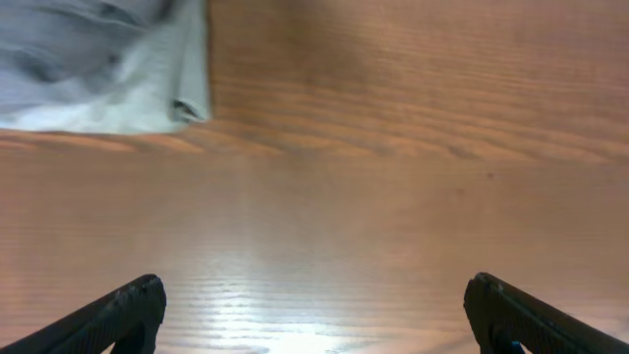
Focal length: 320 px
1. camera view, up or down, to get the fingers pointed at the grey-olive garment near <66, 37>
Up, in the camera frame.
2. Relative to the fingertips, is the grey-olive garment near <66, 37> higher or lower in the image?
The grey-olive garment near <66, 37> is higher in the image.
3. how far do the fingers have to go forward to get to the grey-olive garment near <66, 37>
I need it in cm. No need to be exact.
The grey-olive garment near <66, 37>: 14 cm.
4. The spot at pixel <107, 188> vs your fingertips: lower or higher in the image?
The spot at pixel <107, 188> is higher in the image.
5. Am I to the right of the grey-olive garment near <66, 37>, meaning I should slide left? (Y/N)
Y.
